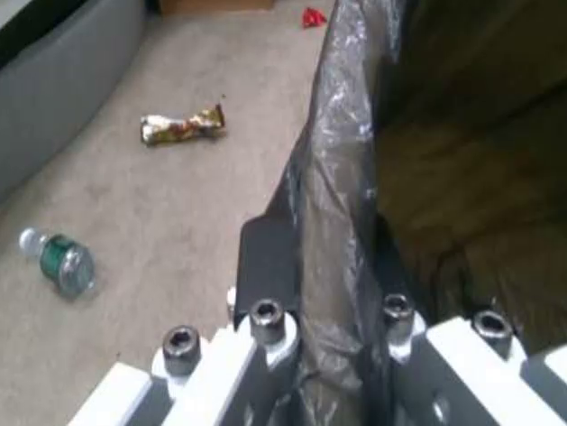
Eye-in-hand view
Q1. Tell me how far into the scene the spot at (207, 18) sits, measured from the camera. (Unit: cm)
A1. 147.4 centimeters

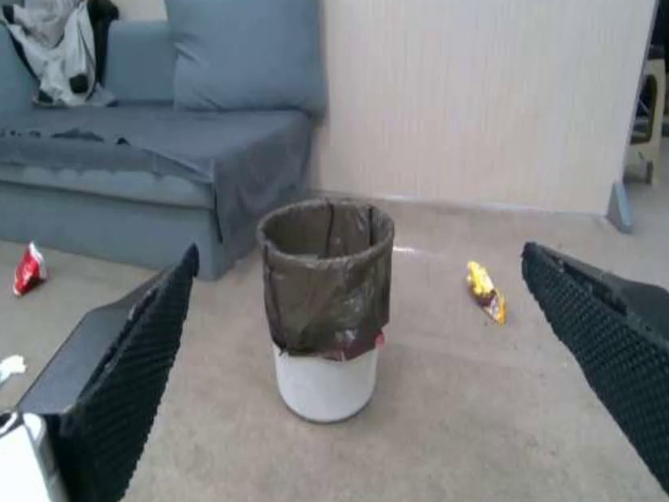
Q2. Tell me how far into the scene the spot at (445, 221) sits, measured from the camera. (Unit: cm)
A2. 156.3 centimeters

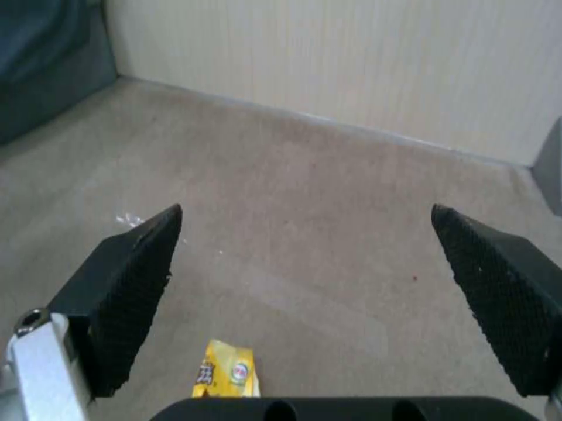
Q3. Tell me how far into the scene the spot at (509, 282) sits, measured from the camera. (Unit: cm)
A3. 8.1 centimeters

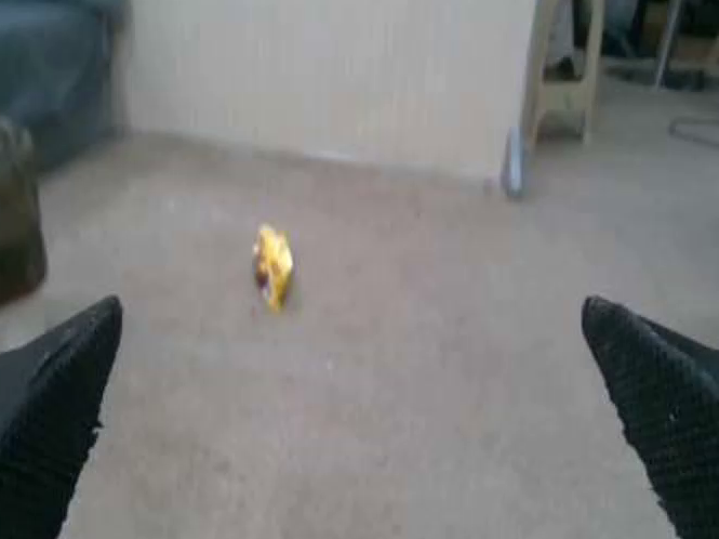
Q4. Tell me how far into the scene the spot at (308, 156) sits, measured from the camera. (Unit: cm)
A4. 162.5 centimeters

